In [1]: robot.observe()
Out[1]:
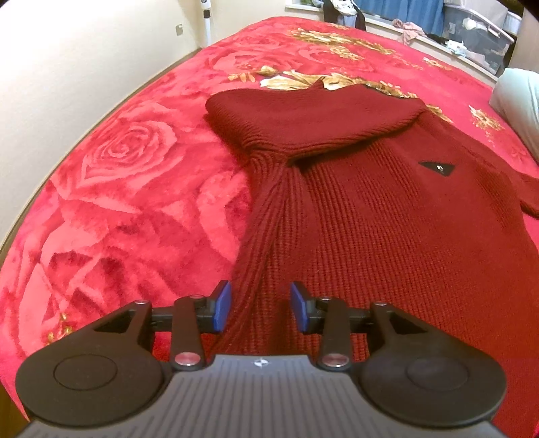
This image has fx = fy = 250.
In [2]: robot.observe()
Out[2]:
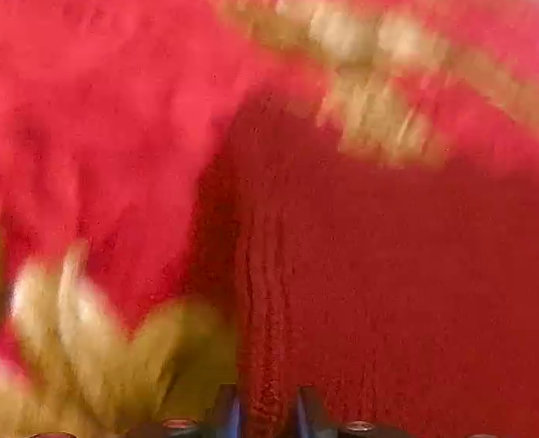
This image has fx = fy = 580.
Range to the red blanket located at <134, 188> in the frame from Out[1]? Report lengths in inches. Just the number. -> 10.3
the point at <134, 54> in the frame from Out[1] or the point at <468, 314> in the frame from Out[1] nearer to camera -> point at <468, 314> in the frame from Out[1]
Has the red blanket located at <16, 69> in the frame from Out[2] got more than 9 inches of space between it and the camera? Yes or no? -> yes
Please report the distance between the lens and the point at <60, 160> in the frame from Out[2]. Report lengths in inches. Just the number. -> 12.3
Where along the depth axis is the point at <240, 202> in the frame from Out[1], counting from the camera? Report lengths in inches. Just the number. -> 10.1
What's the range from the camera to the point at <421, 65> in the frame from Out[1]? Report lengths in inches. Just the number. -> 29.0
